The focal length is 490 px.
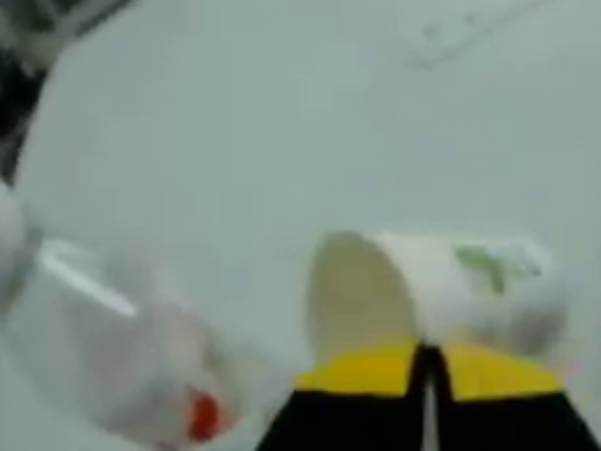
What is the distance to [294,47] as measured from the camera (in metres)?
0.429

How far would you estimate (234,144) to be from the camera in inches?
14.81

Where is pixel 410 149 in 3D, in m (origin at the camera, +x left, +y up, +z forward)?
(-0.067, 0.047, 0.292)

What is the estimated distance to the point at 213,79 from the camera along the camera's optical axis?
45.8 cm

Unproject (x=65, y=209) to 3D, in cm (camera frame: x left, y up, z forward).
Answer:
(23.1, 0.6, 44.2)

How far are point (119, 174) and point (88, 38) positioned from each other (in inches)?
19.68

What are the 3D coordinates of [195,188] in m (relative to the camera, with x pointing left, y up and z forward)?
(0.080, 0.026, 0.366)

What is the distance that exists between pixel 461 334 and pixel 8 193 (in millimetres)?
129

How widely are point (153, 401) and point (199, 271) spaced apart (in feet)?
0.557

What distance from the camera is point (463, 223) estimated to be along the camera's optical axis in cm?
24.5

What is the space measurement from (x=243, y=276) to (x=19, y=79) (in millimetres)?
2889

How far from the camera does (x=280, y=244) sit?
295 millimetres

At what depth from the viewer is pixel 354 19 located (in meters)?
0.415

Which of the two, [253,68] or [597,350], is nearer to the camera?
[597,350]

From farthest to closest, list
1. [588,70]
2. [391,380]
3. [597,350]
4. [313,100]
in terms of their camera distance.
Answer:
[313,100]
[588,70]
[597,350]
[391,380]

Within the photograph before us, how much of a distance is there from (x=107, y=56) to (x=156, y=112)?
272 mm

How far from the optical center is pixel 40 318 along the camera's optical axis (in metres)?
0.125

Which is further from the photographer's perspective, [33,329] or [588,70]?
[588,70]

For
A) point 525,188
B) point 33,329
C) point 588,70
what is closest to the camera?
point 33,329

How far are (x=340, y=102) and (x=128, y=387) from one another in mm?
265

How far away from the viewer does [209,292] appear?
29.8 cm

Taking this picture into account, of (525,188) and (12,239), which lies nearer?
(12,239)

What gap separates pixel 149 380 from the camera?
141 millimetres
